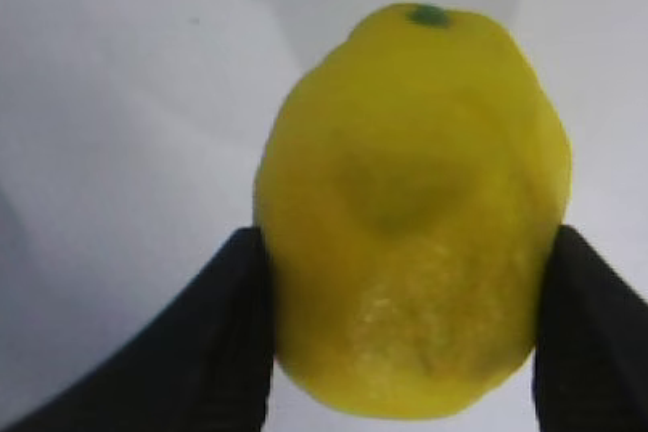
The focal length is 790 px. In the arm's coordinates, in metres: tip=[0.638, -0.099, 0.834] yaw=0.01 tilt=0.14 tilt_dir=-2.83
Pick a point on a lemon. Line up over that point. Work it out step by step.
Lemon: pixel (409, 217)
Going straight down, the gripper lands at: (401, 280)
Gap right in the image ≈ 0.002 m
Gap up in the image ≈ 0.020 m
Image right, in the arm's axes = (cos(yaw), sin(yaw)) = (cos(0.01), sin(0.01)) = (1.000, 0.010)
Image up, in the arm's axes = (-sin(yaw), cos(yaw)) = (-0.010, 1.000)
Move = gap right · image right + gap up · image up = 0.002 · (1.000, 0.010) + 0.020 · (-0.010, 1.000) = (0.002, 0.020) m
Goal = tip + move = (0.638, -0.099) + (0.002, 0.020) = (0.640, -0.079) m
Length of the move = √(0.002² + 0.020²) = 0.02010 m
Lined up already (within 0.02 m)? 0.02010 ≥ 0.02, so no
